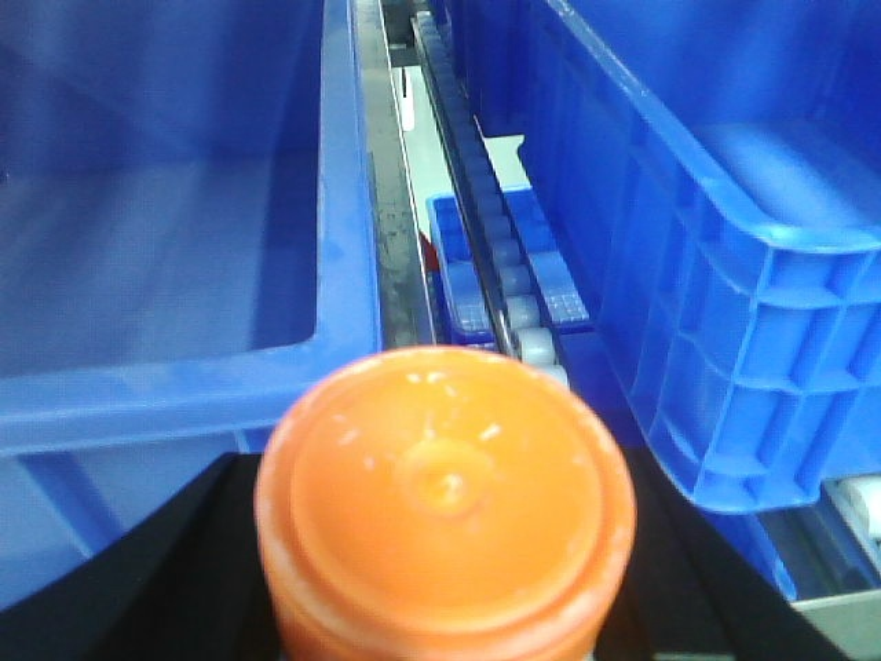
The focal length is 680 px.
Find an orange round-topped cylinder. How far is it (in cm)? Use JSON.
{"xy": [445, 496], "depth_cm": 8.0}
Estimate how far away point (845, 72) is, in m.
0.612
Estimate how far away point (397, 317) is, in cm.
43.3
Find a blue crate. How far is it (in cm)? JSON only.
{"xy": [187, 260], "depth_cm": 52.5}
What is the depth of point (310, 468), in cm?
8.3
